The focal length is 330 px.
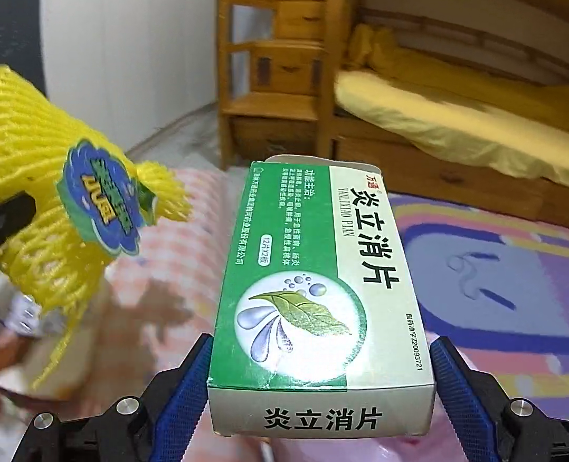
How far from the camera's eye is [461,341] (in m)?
0.675

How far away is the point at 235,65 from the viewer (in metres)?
2.487

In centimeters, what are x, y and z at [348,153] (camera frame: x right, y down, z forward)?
(24.5, -30.5, 123.1)

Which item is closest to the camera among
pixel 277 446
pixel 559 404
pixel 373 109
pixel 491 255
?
pixel 277 446

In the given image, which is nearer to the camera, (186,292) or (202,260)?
(186,292)

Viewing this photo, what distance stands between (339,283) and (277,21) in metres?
1.947

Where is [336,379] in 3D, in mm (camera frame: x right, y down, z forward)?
(16, 49, 98)

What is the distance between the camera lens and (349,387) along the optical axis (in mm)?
96

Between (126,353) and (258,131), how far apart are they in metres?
1.314

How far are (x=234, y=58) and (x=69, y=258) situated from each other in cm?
276.0

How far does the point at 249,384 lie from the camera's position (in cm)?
9.7

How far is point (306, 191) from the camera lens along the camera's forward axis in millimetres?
169

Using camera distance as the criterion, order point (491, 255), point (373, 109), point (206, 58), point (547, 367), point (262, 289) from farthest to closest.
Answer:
point (206, 58) → point (373, 109) → point (491, 255) → point (547, 367) → point (262, 289)

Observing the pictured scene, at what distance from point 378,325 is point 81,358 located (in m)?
0.214

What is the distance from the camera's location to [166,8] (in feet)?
4.896

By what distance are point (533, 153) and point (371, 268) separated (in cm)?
129.6

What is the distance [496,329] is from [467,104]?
3.773 ft

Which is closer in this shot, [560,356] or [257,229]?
[257,229]

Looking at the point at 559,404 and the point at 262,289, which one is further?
the point at 559,404

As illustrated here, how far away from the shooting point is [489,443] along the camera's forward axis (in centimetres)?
5.2

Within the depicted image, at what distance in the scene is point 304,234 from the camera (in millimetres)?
146

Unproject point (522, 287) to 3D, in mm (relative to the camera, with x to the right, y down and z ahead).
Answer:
(736, 164, 806)

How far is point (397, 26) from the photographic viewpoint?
1.977m
